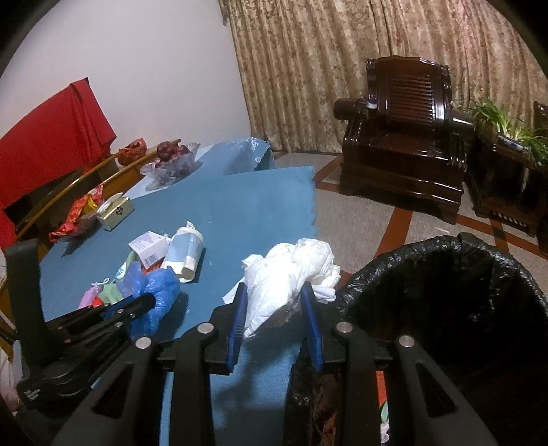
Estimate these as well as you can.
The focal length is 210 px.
proximity winner the spot at pixel [415, 215] vs the spot at pixel [146, 208] - The spot at pixel [146, 208]
proximity winner the spot at pixel [276, 224] vs the spot at pixel [348, 149] - The spot at pixel [276, 224]
proximity winner the spot at pixel [296, 129] vs the spot at pixel [304, 82] - The spot at pixel [304, 82]
